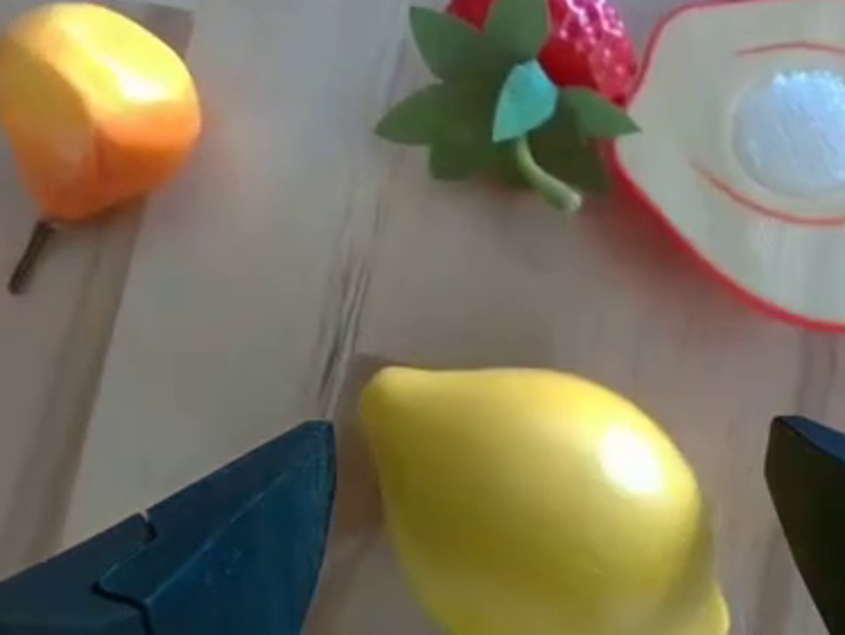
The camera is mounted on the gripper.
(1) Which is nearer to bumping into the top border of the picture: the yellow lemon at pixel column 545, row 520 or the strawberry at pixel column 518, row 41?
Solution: the strawberry
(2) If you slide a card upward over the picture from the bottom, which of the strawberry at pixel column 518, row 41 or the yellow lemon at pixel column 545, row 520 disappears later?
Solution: the strawberry
